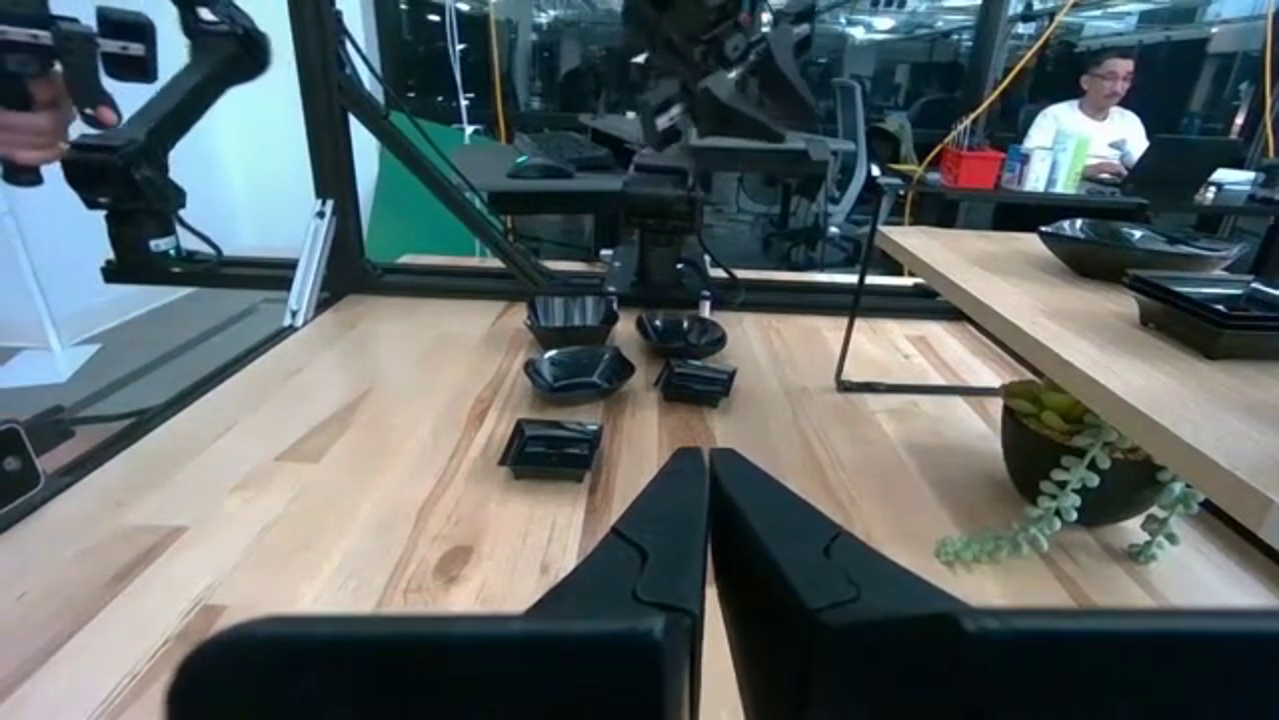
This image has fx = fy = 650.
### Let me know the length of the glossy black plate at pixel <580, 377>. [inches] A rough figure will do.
about 3 inches

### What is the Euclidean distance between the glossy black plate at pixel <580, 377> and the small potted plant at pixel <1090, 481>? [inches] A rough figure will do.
about 13 inches

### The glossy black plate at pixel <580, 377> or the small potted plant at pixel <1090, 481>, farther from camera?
the glossy black plate

